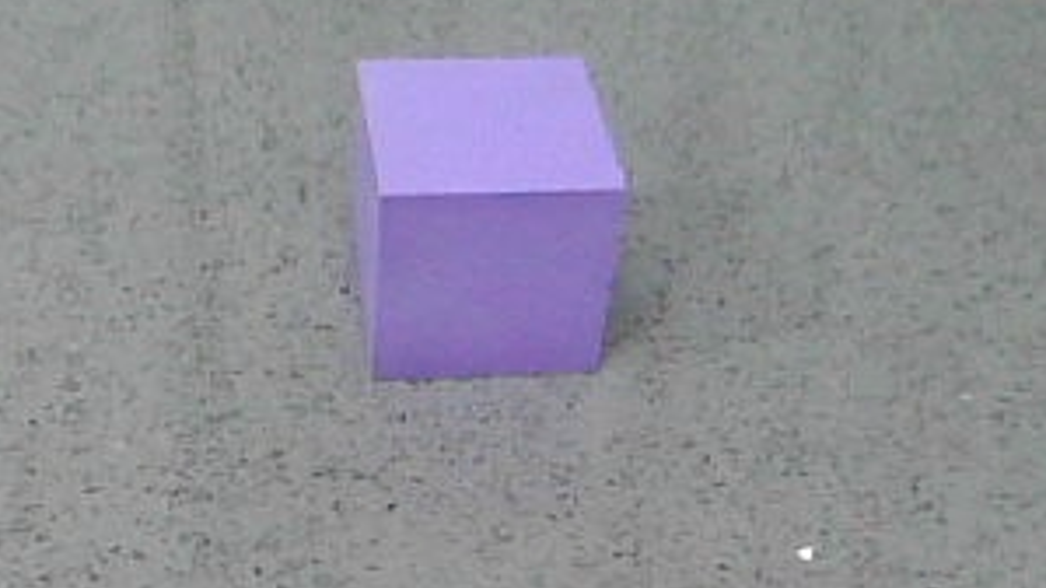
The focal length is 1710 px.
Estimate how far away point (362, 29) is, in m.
0.57
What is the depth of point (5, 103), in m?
0.53
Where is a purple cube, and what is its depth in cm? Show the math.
Pixel: (491, 180)
Edge pixels: (487, 62), (493, 373)
Apparent size = sqrt((493 - 487)^2 + (373 - 62)^2) = 311 px
Actual size: about 8.1 cm
Distance from the camera = focal length * actual size / apparent size = 1710 * 8.1 / 311 = 44.5 cm
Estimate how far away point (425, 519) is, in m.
0.41
